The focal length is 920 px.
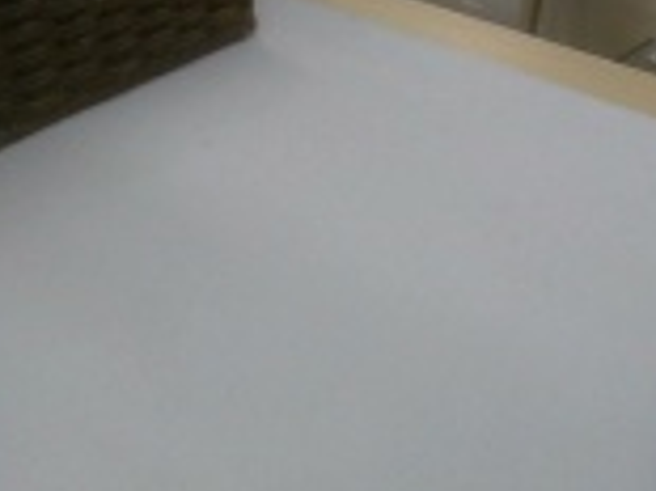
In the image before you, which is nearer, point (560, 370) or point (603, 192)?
point (560, 370)

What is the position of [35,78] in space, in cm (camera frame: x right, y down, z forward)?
(-13.5, -7.7, 41.9)

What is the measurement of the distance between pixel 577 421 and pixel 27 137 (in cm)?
27.8

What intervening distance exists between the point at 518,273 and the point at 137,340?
0.474 feet

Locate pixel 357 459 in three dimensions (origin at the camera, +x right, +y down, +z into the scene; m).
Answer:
(0.008, 0.063, 0.272)

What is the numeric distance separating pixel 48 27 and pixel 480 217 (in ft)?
0.688

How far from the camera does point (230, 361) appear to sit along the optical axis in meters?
0.304

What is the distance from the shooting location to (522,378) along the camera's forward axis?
30.5 centimetres

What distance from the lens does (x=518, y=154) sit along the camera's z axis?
0.429 metres

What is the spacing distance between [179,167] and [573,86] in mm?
242

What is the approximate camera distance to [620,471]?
0.273 meters

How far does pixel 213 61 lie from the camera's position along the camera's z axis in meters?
0.503

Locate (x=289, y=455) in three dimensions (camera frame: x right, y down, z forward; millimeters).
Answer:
(-12, 62, 271)

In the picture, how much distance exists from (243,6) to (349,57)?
0.215 ft

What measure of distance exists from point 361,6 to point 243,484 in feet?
1.338

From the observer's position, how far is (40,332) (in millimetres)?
311

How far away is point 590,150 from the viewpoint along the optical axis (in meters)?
0.436

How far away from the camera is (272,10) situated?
56.6 cm

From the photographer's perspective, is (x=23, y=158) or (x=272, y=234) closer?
(x=272, y=234)

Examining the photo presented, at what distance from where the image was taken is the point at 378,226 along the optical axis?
37.6 centimetres

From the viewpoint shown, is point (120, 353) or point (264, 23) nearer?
point (120, 353)

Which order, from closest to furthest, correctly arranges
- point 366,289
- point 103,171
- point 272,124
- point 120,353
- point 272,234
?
point 120,353 < point 366,289 < point 272,234 < point 103,171 < point 272,124

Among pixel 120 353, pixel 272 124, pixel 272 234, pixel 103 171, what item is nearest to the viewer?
pixel 120 353
